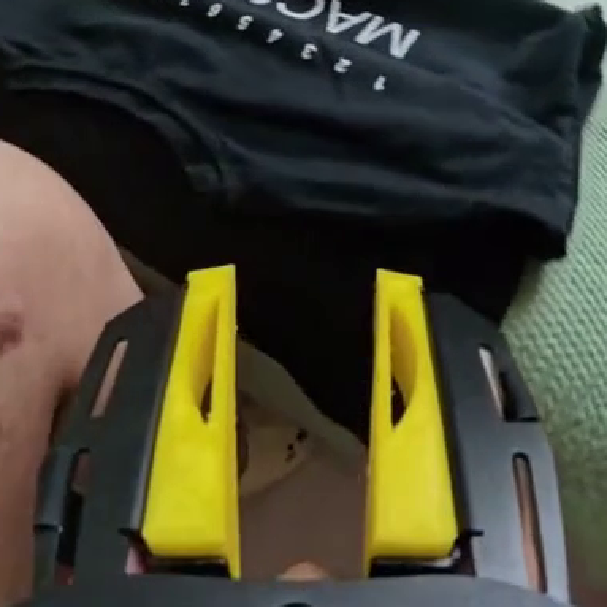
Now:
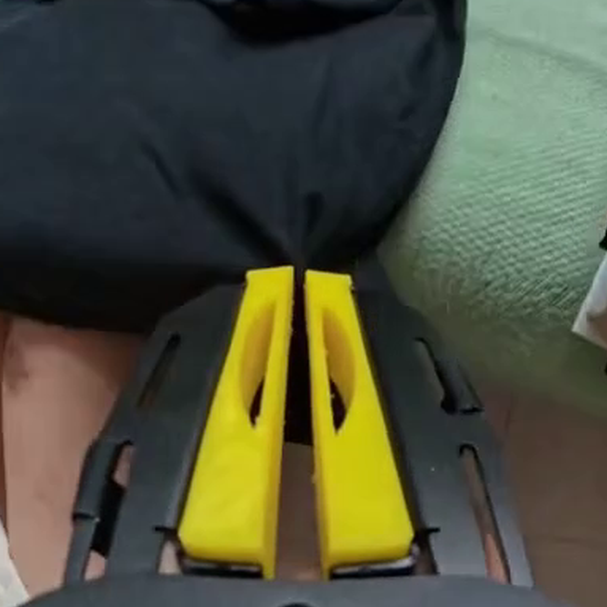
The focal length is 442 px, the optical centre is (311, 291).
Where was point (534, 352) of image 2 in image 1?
[598, 512]
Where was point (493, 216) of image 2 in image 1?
[601, 343]
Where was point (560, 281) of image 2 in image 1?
out of view
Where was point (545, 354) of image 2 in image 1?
[603, 516]
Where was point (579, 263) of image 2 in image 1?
out of view
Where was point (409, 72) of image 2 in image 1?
[537, 148]
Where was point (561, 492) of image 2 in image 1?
out of view
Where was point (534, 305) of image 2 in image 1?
out of view
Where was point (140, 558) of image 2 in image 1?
on the gripper
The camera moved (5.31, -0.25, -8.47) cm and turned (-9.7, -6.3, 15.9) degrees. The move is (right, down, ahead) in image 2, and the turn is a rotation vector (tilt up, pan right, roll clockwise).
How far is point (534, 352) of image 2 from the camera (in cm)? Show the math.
Same point in image 1: (598, 512)
Lens distortion: too large to triangulate
Depth ≈ 27.6 cm
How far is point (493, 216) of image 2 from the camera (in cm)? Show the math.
Same point in image 1: (601, 343)
Lens distortion: too large to triangulate
Depth ≈ 26.5 cm
